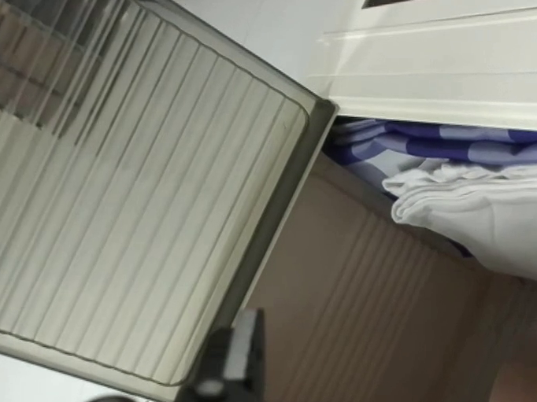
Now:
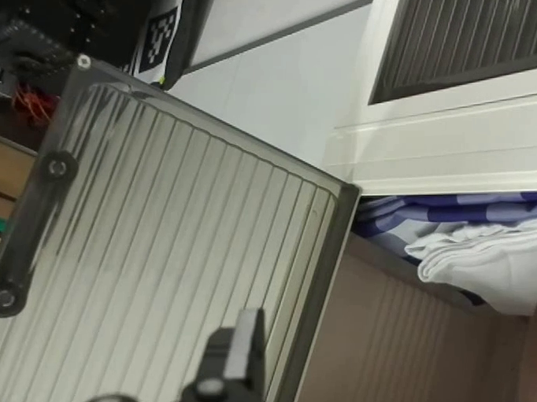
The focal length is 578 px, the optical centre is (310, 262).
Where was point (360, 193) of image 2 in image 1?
[336, 112]
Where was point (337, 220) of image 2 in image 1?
[306, 139]
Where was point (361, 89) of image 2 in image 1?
out of view
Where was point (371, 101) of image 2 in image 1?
[366, 3]
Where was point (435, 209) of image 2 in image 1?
[415, 140]
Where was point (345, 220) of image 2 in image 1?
[314, 140]
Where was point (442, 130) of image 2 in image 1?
[431, 43]
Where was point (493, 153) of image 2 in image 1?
[480, 76]
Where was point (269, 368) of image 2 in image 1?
[207, 294]
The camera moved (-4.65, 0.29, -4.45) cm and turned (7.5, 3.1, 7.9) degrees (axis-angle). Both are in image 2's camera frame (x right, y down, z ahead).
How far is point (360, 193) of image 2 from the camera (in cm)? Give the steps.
Same point in image 1: (336, 112)
Lens distortion: small
With the camera's turn undone = (336, 112) rotated by (-7.5, -3.1, -7.9) degrees = (289, 190)
Parallax in x = 289 − 360 = -71 px
Pixels from centre = 289 − 310 = -21 px
Depth = (focal length × move right − pixels from centre × move ahead) ÷ parallax = (578 × (-4.65) − (-21) × (-4.45)) ÷ (-71) = (-2687.7 − 93.45) ÷ (-71) = -2781.15 ÷ (-71) = 39.2 cm
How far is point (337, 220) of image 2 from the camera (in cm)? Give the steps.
Same point in image 1: (306, 139)
Lens distortion: small
With the camera's turn undone = (306, 139) rotated by (-7.5, -3.1, -7.9) degrees = (264, 220)
Parallax in x = 264 − 337 = -73 px
Pixels from centre = 264 − 310 = -46 px
Depth = (focal length × move right − pixels from centre × move ahead) ÷ parallax = (578 × (-4.65) − (-46) × (-4.45)) ÷ (-73) = (-2687.7 − 204.7) ÷ (-73) = -2892.4 ÷ (-73) = 39.6 cm
